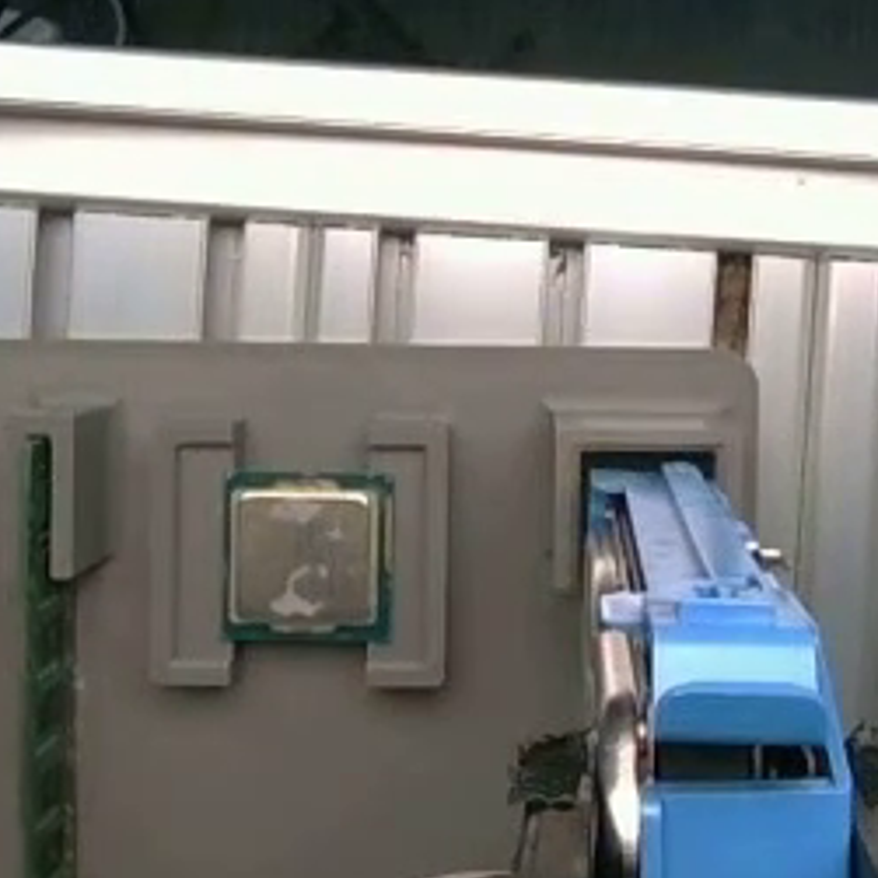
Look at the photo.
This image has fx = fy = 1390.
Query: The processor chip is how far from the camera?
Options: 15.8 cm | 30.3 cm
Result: 30.3 cm
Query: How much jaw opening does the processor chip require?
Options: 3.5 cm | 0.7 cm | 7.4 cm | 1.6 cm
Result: 3.5 cm
